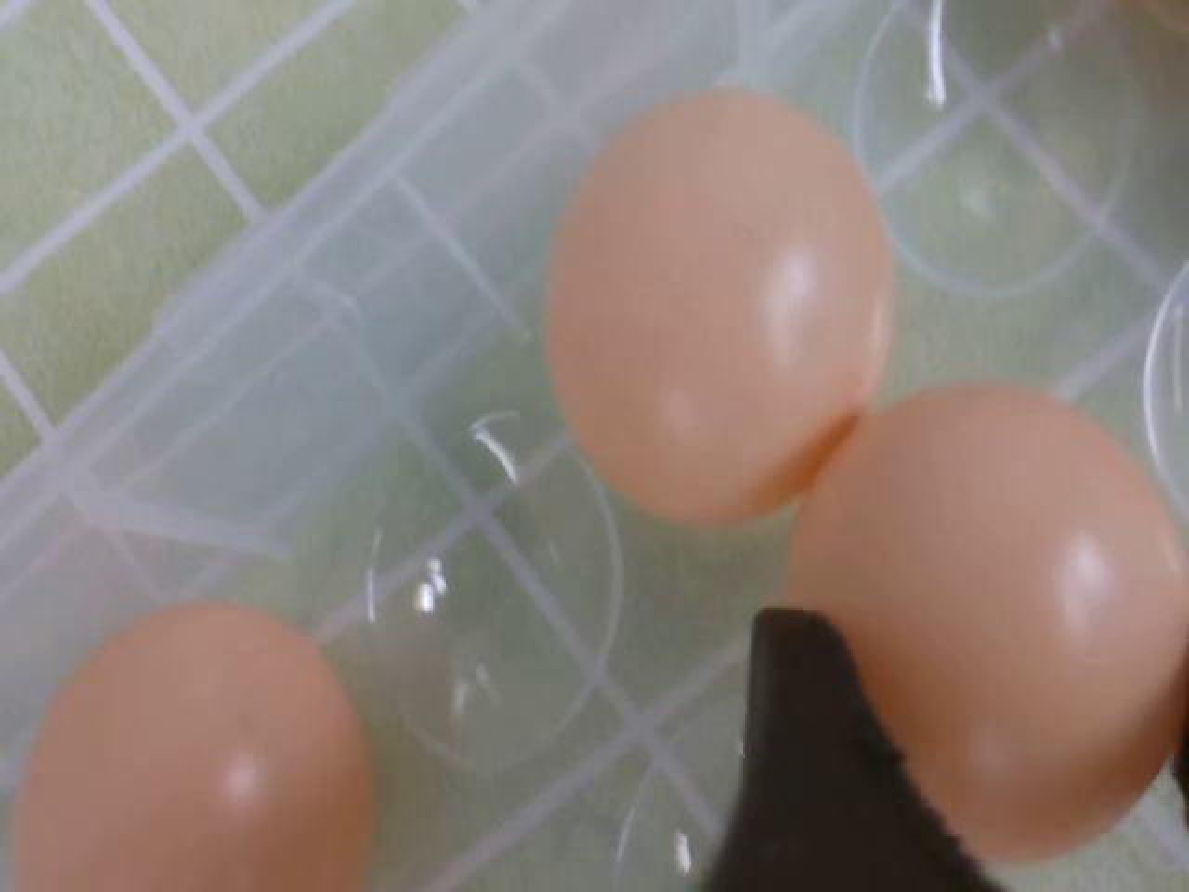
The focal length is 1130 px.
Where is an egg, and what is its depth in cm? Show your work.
Location: (1002, 597)
Endpoints: (880, 412), (1144, 790)
Size in pixels = √((1144 − 880)² + (790 − 412)²) = 461 px
Actual size ≈ 4.7 cm
Distance from the camera = focal length × actual size ÷ size in pixels = 1130 × 4.7 ÷ 461 = 11.5 cm
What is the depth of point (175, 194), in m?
0.192
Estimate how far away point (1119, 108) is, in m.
0.171
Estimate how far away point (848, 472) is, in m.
0.126
